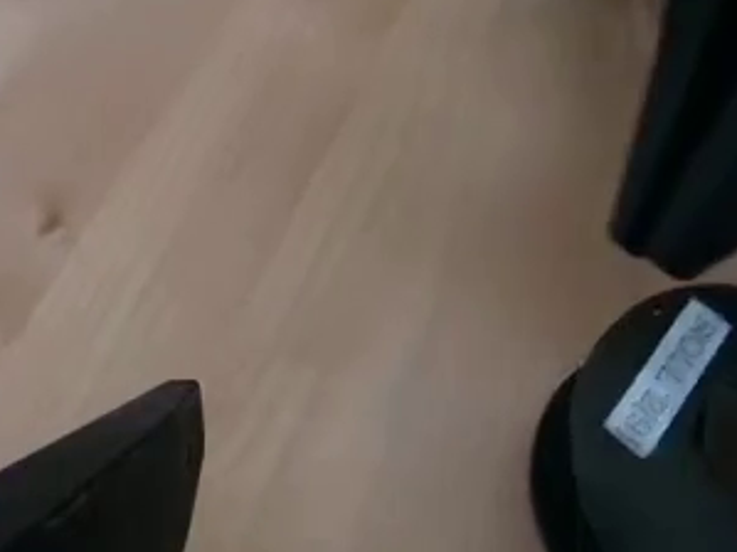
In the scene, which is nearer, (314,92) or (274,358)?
(274,358)

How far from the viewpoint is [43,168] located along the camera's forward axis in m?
0.20

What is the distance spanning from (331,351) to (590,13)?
0.13 metres

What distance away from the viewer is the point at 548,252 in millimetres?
199

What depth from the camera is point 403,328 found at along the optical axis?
188mm

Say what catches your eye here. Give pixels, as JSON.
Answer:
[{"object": "puck", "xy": [642, 518]}]

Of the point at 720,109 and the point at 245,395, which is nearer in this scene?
the point at 720,109

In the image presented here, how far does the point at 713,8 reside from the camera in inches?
6.26

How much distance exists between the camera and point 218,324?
0.19 m

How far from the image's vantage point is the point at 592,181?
0.21m

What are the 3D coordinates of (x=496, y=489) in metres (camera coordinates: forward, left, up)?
(0.172, -0.028, -0.046)

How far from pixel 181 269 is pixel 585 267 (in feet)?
0.32

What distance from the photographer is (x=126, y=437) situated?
8.6 cm

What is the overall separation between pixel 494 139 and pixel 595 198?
0.03m

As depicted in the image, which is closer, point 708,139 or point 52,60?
point 708,139

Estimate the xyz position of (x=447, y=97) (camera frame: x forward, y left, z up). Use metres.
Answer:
(0.219, -0.022, 0.049)

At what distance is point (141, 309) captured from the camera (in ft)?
0.61

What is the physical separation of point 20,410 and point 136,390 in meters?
0.03
